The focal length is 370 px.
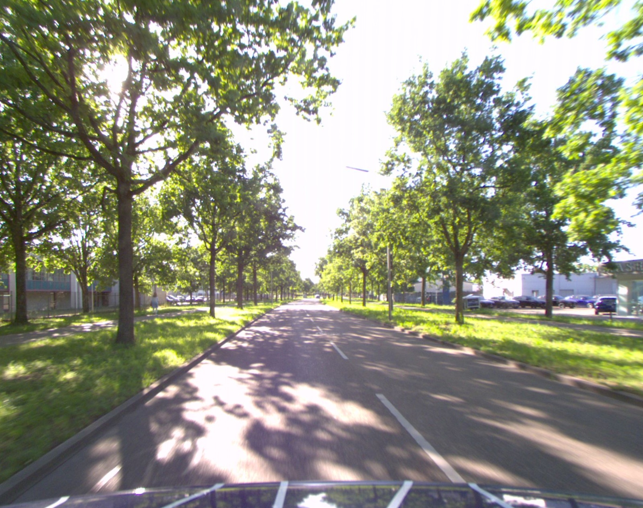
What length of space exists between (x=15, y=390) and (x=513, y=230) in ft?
60.0

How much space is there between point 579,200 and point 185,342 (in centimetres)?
1047

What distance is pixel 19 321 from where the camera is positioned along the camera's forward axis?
15.4 m

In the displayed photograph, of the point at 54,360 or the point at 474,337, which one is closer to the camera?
the point at 54,360

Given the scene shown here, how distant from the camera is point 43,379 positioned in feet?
21.0

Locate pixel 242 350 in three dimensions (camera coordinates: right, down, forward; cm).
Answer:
(-248, 298, 1087)

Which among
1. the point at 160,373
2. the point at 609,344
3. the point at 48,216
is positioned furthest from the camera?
the point at 48,216

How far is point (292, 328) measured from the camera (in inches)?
700

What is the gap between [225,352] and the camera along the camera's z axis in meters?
10.6

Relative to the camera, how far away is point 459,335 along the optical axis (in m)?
13.8

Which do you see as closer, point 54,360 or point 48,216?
point 54,360

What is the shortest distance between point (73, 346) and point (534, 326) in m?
18.5

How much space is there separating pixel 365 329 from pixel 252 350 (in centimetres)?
819

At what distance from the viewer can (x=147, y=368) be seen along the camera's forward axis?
24.4ft

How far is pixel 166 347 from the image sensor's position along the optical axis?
9.90 m

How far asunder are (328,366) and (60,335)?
1116cm

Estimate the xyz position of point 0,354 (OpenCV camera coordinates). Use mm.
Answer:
(-8285, 2550, 8390)

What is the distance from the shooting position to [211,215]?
22.0m

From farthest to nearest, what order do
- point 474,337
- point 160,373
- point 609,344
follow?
point 474,337 > point 609,344 > point 160,373

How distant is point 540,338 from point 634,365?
4927mm

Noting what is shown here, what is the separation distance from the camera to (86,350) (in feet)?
32.0

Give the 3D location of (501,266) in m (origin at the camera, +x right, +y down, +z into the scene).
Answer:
(8.50, 0.73, 18.66)

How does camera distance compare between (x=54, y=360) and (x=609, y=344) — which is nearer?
(x=54, y=360)
